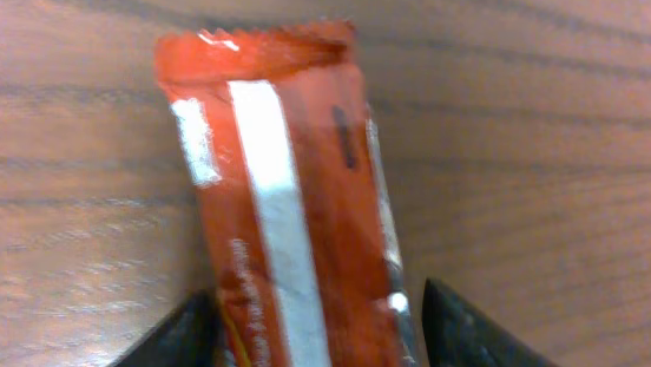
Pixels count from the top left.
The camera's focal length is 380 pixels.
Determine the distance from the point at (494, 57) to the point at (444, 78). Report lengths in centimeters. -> about 1.7 centimeters
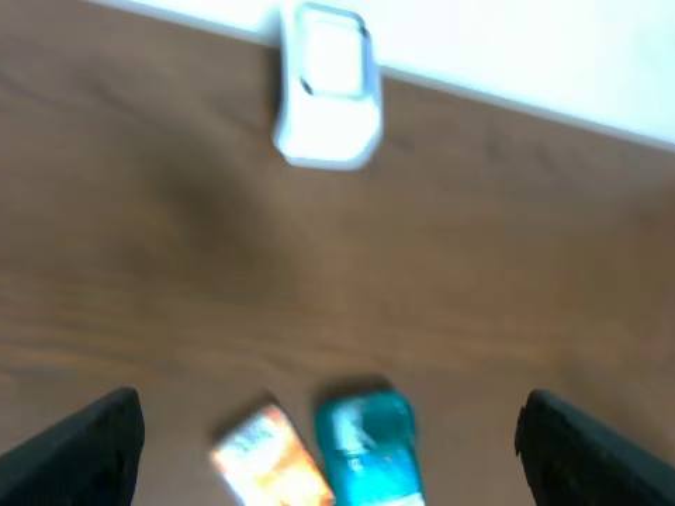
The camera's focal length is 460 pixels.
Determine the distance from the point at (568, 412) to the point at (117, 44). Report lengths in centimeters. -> about 42.6 centimeters
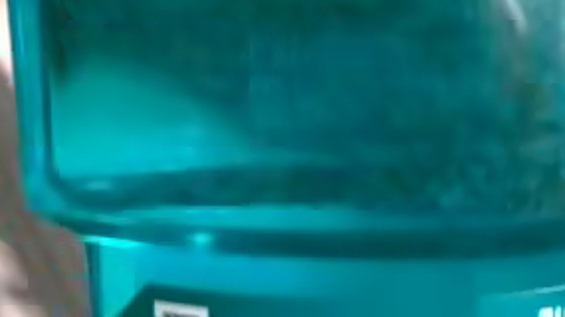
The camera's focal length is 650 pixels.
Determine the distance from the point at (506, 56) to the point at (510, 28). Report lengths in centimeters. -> about 0.3 centimeters
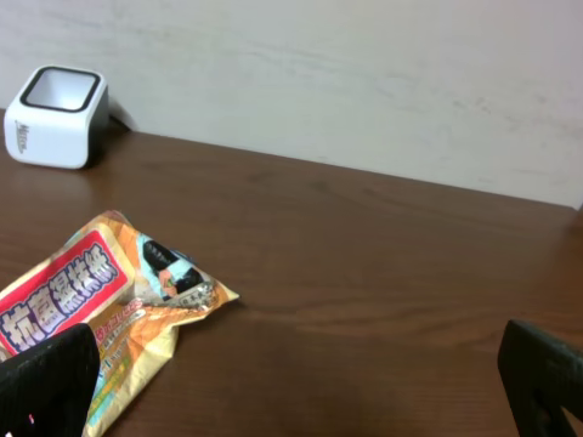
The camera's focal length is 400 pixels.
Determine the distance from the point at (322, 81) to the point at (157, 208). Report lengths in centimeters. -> about 26.3 centimeters
